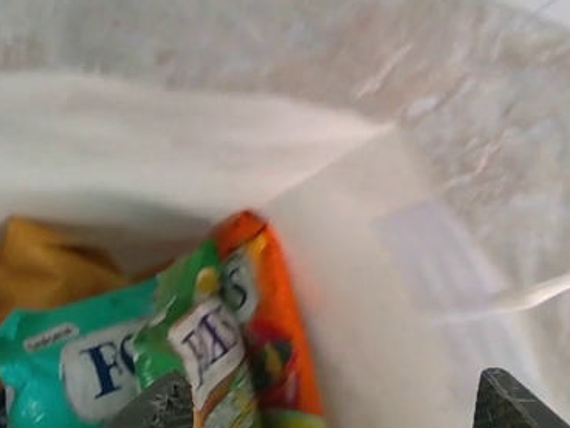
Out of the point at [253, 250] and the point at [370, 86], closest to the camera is the point at [253, 250].
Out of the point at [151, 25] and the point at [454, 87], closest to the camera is the point at [151, 25].
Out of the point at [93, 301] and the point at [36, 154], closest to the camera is the point at [36, 154].
